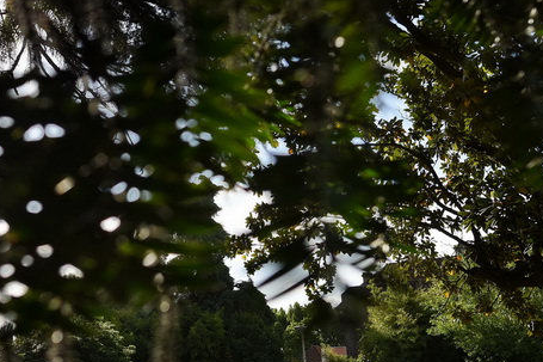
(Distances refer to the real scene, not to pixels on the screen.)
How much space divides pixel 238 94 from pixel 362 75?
96 mm

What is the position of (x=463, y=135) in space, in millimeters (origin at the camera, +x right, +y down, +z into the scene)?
(1257, -307, 4929)

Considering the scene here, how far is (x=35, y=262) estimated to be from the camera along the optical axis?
0.44 metres

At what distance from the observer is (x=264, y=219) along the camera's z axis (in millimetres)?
538

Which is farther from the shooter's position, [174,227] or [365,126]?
[365,126]

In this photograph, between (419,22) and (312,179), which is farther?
(419,22)

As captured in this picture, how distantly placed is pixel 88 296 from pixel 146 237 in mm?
55

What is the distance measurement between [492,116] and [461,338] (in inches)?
939

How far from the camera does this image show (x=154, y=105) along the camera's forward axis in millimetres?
513

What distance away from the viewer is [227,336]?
3.51 feet

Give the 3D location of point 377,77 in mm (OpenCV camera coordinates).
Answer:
(89, -88, 619)

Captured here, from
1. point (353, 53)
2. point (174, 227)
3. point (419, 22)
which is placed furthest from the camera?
point (419, 22)

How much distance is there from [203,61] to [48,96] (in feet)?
0.40

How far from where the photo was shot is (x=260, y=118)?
2.06 feet

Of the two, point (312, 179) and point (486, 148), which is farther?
point (486, 148)

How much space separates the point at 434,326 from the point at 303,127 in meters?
23.1

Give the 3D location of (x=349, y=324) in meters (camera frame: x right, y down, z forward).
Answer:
(0.05, 0.09, 0.47)

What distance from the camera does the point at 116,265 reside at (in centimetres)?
46

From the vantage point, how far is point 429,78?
4.62m

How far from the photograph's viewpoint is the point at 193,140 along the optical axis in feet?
1.80

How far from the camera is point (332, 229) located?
481 mm

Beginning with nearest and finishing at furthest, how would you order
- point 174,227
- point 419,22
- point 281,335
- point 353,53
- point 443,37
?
point 174,227
point 353,53
point 281,335
point 419,22
point 443,37

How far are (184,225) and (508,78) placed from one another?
40cm
